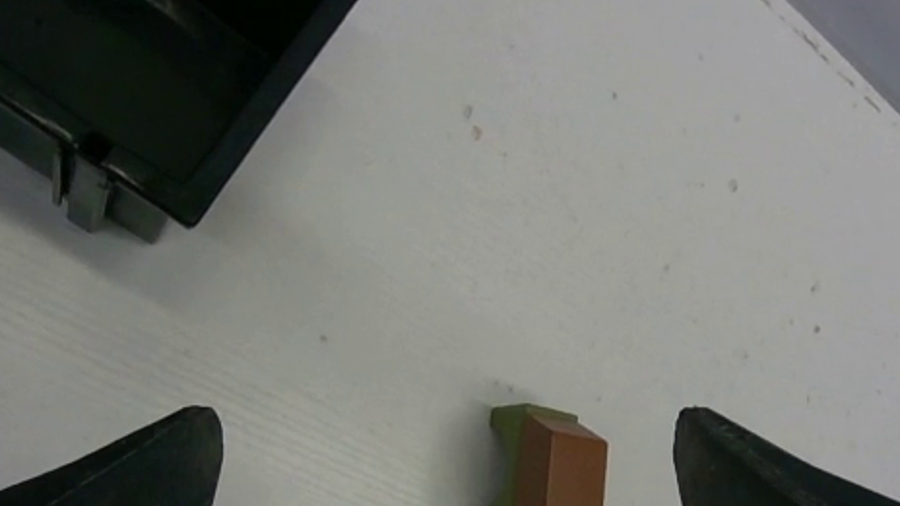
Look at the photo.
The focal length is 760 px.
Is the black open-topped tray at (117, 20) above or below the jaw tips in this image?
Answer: Above.
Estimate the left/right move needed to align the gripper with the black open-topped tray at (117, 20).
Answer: Left by 13.6 cm.
